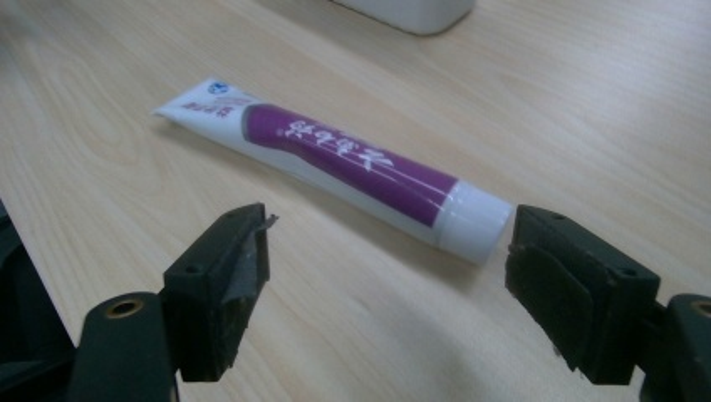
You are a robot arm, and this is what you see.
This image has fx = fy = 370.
Input: As seen in the frame, should the white container near x=423, y=17 be carried up or down to reach the toothpaste tube?
Output: down
Input: Is the toothpaste tube too wide to grasp if the fingers open to 0.014 meters? Yes or no?
Output: Yes
Input: Does sliding the toothpaste tube across to the white container near x=423, y=17 bring it closer to the camera or take it farther from the camera?
Output: farther
